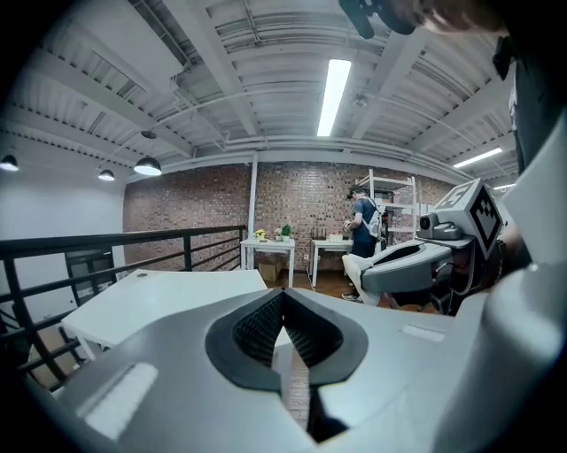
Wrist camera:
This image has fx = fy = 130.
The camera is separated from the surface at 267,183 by 2740 mm.
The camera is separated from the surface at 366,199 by 1581 mm.
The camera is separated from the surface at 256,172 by 2636 mm.
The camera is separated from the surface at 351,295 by 1716 mm.
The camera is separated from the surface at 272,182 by 2731 mm.
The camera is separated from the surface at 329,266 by 2689 mm.
